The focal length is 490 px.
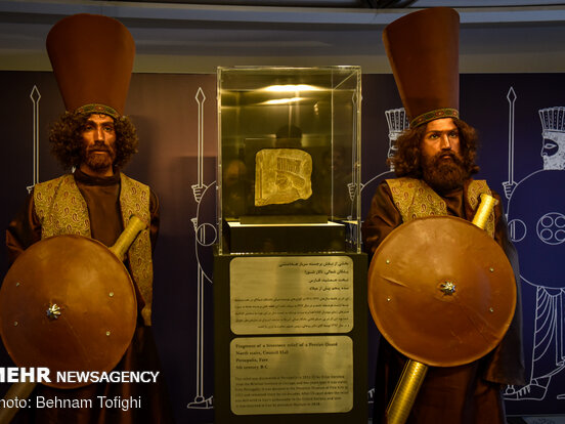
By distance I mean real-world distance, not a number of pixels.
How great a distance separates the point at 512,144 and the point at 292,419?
81.7 inches

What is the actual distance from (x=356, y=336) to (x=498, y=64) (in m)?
2.17

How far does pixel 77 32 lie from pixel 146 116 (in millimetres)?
796

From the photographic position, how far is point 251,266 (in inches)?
61.9

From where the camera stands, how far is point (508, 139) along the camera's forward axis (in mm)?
2833

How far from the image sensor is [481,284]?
1.66 metres

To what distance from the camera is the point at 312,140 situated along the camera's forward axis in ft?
5.27

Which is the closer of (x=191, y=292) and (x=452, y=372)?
(x=452, y=372)

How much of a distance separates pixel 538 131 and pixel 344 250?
6.05ft

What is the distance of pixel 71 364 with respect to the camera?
1690 mm

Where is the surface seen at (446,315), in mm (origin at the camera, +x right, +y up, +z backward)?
(542, -343, -1630)

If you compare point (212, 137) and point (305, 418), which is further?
point (212, 137)

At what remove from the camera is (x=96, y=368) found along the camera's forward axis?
5.57ft

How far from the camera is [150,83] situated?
107 inches

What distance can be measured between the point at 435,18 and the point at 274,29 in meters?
1.24

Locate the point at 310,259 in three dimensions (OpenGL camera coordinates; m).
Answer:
(0.09, -0.15, -1.58)

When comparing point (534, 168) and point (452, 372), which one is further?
point (534, 168)

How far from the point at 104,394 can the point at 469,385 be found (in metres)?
1.39

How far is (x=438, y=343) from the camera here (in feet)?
5.40

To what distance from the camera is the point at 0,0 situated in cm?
242

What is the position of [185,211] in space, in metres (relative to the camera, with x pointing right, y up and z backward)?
(-0.54, 0.00, -2.78)
